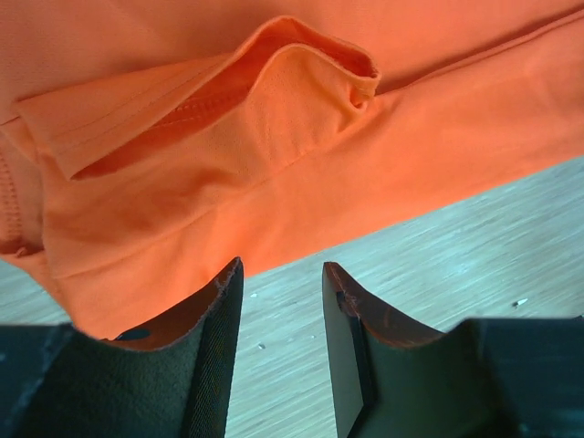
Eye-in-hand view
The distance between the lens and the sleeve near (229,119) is 7 inches.
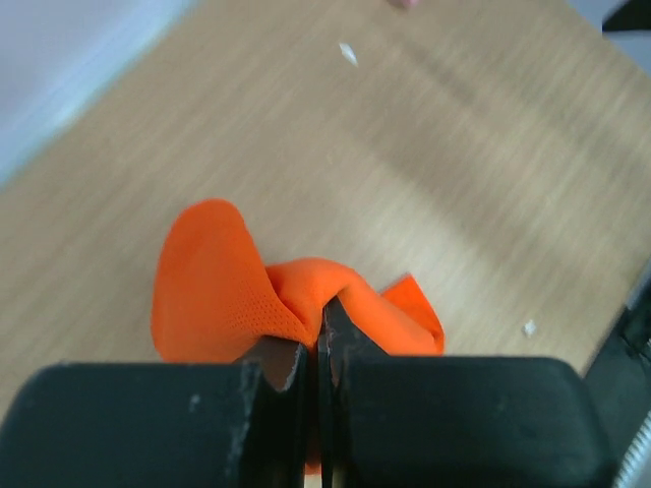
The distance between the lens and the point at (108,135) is 18 inches.
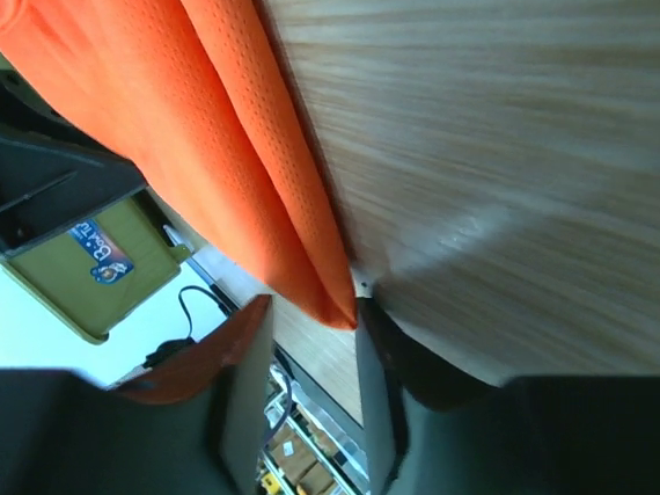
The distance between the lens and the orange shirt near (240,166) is 4 inches.
